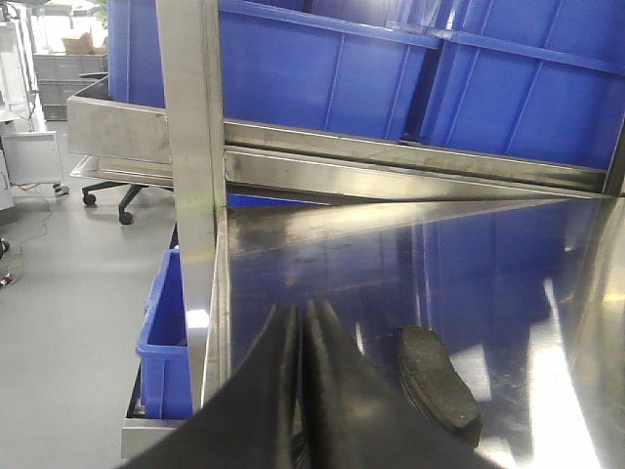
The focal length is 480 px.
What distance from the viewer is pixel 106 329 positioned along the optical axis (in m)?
1.62

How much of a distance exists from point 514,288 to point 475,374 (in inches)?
5.42

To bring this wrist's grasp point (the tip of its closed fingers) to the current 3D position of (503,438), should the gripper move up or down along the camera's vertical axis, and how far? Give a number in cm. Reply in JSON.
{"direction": "down", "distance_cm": 10.3}

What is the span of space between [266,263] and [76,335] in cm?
136.7

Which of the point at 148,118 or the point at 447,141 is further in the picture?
the point at 447,141

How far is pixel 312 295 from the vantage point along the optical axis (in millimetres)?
422

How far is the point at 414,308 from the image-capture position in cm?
40.9

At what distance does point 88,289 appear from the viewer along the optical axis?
1.85 m

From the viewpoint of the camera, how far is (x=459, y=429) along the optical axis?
0.28 m

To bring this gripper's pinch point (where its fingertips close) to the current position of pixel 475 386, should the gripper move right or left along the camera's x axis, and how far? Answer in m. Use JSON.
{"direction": "right", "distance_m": 0.116}

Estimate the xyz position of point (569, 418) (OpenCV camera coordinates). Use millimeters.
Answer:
(168, 129, 303)

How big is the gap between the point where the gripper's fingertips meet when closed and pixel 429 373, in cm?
23.4

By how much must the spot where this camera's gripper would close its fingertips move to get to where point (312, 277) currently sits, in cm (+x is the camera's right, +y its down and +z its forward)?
(0.9, 3.0, 33.2)

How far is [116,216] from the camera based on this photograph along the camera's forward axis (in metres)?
2.47

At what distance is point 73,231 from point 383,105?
2.00 metres

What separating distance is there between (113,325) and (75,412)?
1.267 ft

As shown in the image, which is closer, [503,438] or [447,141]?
[503,438]

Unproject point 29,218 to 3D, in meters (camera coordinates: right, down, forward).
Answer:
(-1.369, 0.024, 2.435)

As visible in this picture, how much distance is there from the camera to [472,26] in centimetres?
67.1

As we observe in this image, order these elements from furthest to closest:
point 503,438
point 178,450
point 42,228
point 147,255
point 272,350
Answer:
point 42,228
point 147,255
point 503,438
point 272,350
point 178,450

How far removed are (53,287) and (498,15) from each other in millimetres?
1801

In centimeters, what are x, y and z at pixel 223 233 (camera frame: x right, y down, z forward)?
(-8.9, 2.2, 54.3)

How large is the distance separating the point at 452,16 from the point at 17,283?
1860 mm

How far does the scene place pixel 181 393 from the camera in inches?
33.18

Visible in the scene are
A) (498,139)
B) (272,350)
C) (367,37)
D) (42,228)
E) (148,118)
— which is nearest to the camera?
(272,350)

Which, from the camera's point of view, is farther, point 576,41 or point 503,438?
point 576,41

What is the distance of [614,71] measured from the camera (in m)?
0.70
